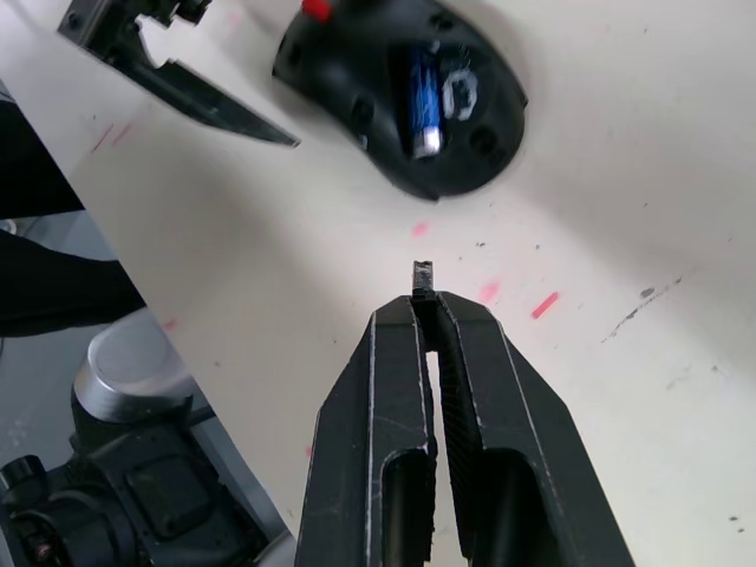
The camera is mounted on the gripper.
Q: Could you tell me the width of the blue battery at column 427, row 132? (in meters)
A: 0.010 m
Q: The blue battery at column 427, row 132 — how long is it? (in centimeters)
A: About 3.7 cm, I think.
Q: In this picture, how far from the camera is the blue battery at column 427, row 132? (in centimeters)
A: It's 16.1 cm away.
